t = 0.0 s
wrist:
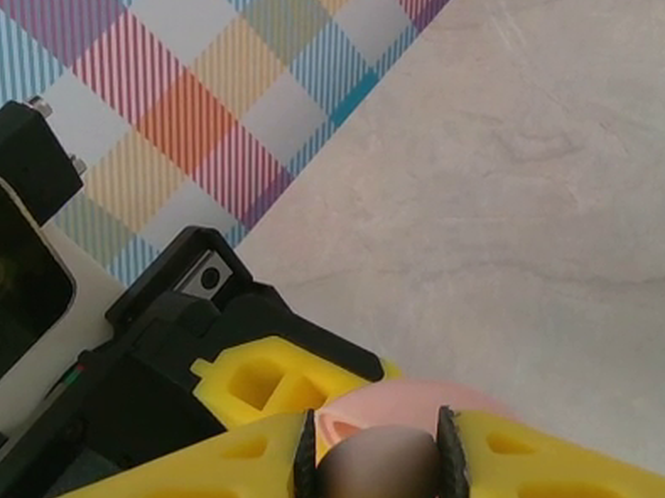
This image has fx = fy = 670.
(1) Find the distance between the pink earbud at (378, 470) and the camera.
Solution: Around 0.086 m.
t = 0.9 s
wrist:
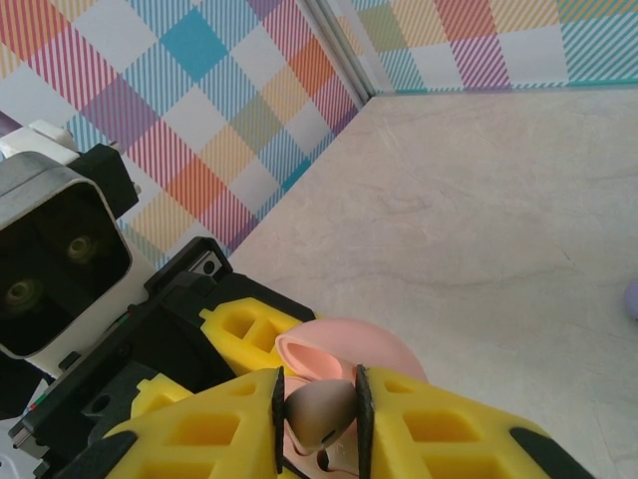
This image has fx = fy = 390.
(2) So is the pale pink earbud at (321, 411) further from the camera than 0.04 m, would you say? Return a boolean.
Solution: True
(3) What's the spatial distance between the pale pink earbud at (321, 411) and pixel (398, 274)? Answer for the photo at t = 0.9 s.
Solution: Around 0.428 m.
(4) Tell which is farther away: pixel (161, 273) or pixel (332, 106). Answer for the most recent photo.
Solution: Pixel (332, 106).
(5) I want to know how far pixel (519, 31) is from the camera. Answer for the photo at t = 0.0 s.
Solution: Around 0.674 m.
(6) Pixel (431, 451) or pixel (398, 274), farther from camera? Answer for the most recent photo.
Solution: Pixel (398, 274).
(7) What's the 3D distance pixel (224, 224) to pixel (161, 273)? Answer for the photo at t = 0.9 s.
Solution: Around 0.647 m.
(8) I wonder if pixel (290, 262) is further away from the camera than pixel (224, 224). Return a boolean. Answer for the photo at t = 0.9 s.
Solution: False
